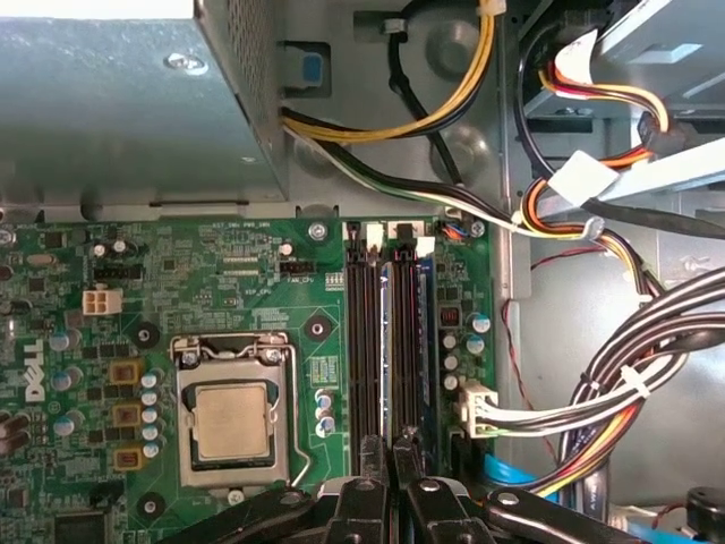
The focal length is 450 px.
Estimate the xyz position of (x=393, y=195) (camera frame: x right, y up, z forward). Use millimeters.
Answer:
(15, 37, 200)

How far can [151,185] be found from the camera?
6.47 inches

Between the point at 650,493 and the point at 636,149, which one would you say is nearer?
the point at 636,149

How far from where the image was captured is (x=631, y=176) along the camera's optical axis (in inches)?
5.09

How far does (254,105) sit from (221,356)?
0.120 m

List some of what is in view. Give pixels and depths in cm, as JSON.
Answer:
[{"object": "metal power supply box", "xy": [126, 102], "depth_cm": 8.6}, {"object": "CPU socket", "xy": [232, 421], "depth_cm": 19.3}]

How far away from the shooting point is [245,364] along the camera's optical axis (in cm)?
19.4

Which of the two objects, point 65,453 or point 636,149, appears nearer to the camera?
point 636,149

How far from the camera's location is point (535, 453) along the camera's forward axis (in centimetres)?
22.3

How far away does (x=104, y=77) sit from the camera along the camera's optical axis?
0.075 metres

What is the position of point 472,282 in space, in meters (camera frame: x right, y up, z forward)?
(0.052, -0.002, 0.208)

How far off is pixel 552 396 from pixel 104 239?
0.225 metres

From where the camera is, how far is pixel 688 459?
0.239 m

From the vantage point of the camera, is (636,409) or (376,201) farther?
(376,201)

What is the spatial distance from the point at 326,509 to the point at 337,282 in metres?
0.113

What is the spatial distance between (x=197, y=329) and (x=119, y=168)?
8.1 centimetres

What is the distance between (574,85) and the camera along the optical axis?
6.04 inches

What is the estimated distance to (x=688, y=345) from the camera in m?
0.153
